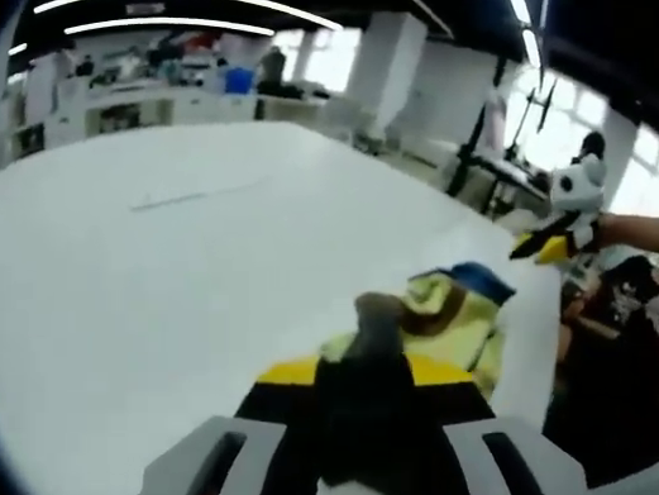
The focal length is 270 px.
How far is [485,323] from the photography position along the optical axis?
22.7 cm

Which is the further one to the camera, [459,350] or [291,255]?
[291,255]

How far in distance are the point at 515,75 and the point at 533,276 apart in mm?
4470

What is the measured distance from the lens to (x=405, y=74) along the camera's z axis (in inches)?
138.24

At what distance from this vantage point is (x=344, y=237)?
0.401 metres

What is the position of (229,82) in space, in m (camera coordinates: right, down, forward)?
(-0.977, -1.507, 2.041)

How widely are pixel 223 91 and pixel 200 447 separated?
2.782 m

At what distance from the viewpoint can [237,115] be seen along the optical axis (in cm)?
205.8

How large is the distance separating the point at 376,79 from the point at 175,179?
4013 millimetres

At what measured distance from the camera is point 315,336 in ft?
0.794

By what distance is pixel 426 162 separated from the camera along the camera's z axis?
13.947 feet

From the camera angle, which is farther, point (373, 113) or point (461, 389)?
point (373, 113)

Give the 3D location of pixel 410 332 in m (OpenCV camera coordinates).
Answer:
(0.062, 0.066, 0.195)

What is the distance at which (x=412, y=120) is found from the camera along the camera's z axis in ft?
13.874

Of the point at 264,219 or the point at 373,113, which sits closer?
the point at 264,219

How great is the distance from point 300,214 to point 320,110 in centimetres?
239.8

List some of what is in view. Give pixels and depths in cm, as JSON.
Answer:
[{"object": "garment", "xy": [452, 308], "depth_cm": 22.8}, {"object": "white table", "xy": [135, 276], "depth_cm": 24.0}]

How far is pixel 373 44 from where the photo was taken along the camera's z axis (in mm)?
3336
